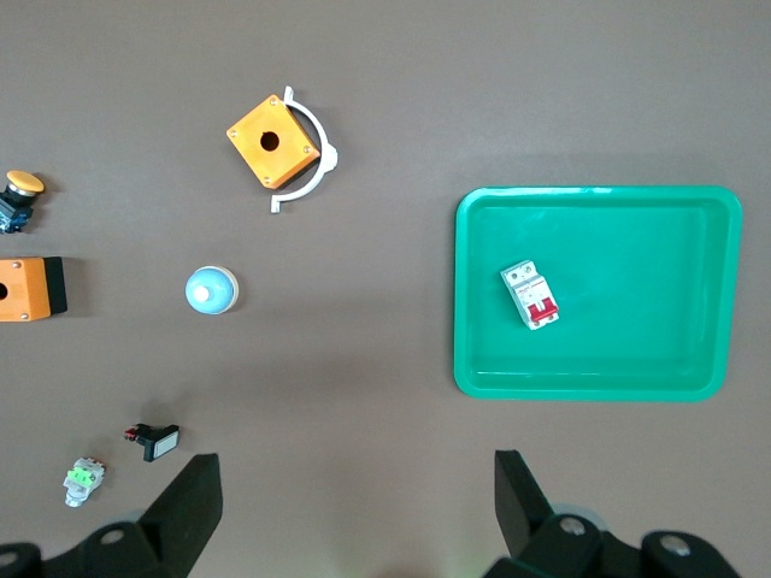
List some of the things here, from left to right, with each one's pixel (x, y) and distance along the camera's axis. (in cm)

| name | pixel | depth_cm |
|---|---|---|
| orange and black box | [31, 289] | 57.6 |
| white and green connector | [86, 475] | 64.6 |
| light blue round button | [213, 290] | 58.4 |
| yellow push button switch | [270, 139] | 53.3 |
| white circuit breaker | [537, 307] | 52.8 |
| green plastic tray | [641, 278] | 58.2 |

